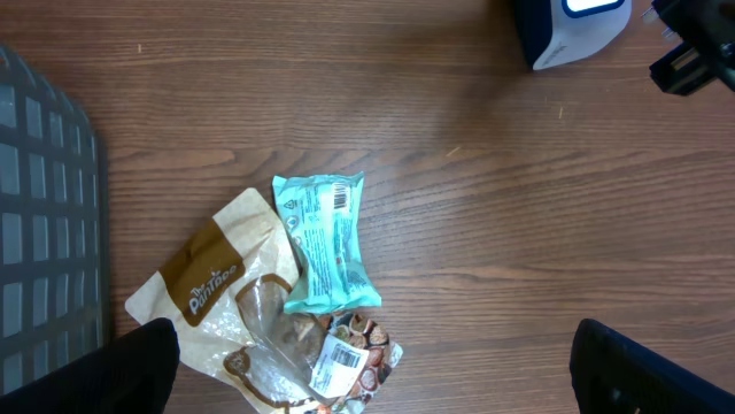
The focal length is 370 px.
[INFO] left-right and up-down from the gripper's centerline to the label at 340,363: 2.3 centimetres left, 17.7 centimetres down
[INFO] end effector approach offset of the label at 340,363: 14.7 centimetres
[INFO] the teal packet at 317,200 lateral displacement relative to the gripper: 4.6 centimetres left
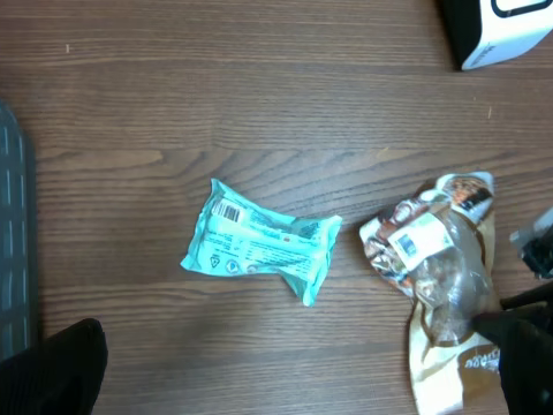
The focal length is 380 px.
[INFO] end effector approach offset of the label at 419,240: 22.3 centimetres
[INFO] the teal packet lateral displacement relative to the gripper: 4.0 centimetres left
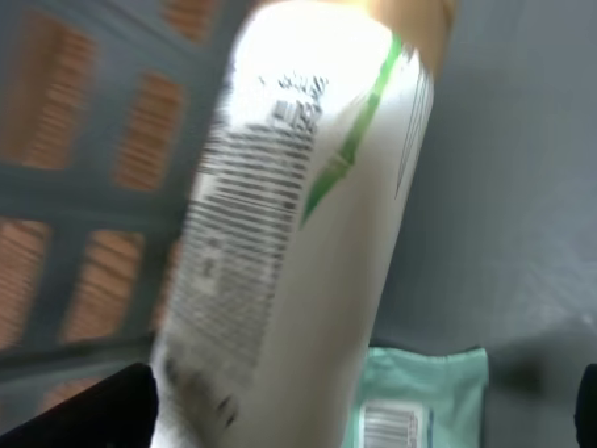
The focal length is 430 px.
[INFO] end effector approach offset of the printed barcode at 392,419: 1.1 centimetres
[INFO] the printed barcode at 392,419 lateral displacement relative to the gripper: 0.9 centimetres right
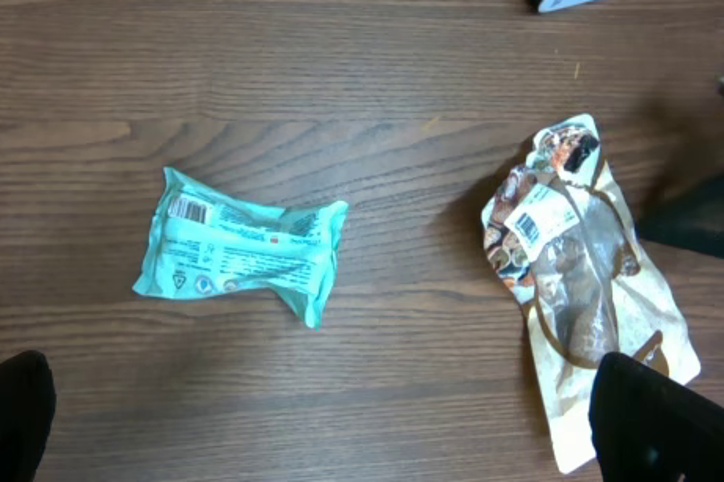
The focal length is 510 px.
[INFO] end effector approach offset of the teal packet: 21.0 centimetres
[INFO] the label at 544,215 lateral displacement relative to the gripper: 16.3 centimetres right
